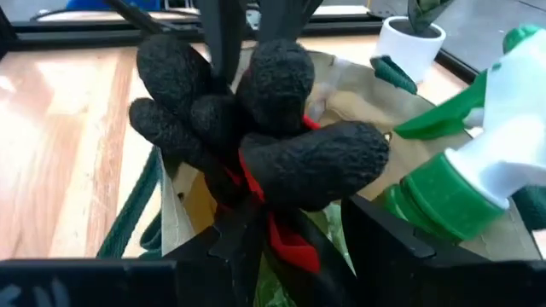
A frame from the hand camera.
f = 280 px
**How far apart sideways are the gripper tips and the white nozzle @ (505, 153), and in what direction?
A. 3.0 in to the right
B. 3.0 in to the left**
A

